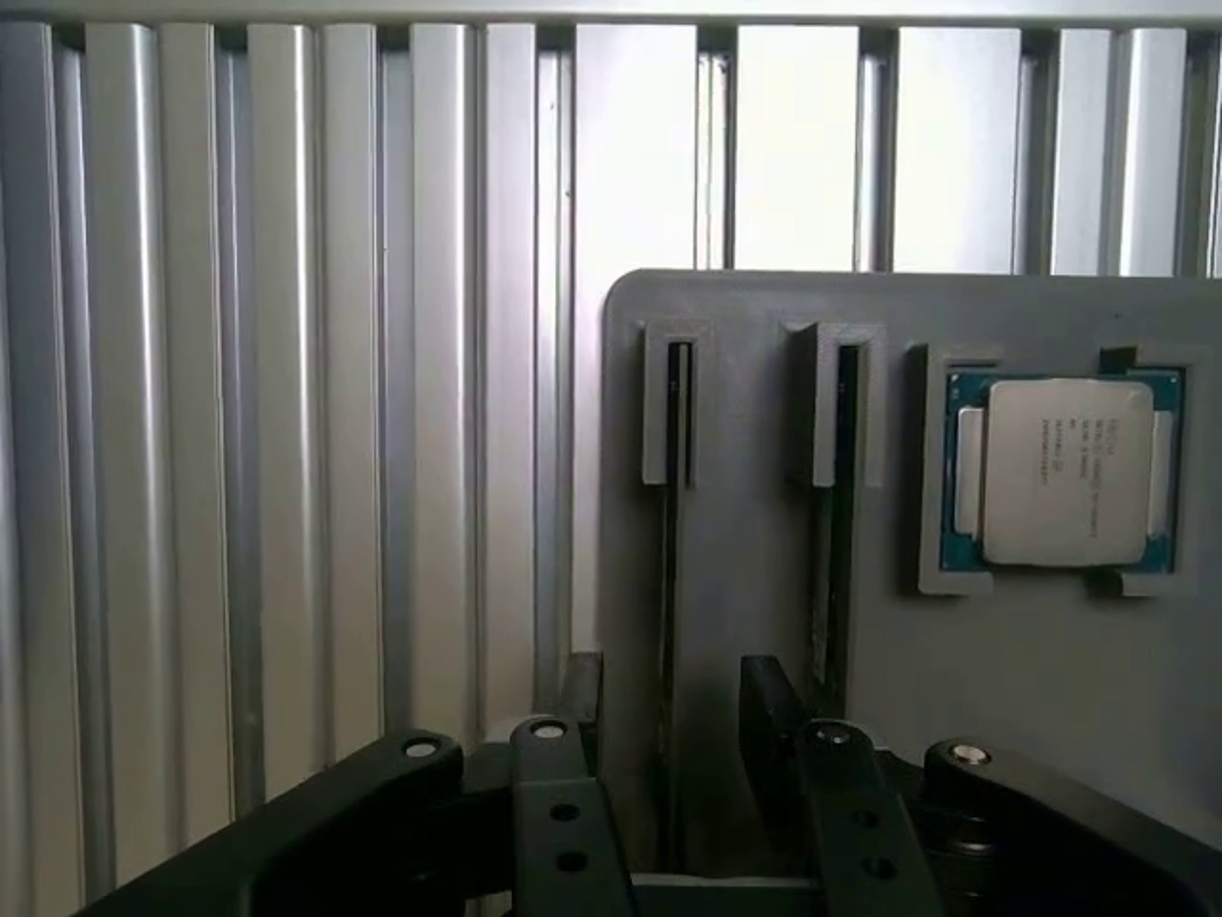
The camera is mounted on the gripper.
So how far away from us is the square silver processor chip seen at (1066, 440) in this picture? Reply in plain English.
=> From the lens, the square silver processor chip seen at (1066, 440) is about 0.167 m away.
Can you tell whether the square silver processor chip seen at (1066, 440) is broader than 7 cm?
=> no
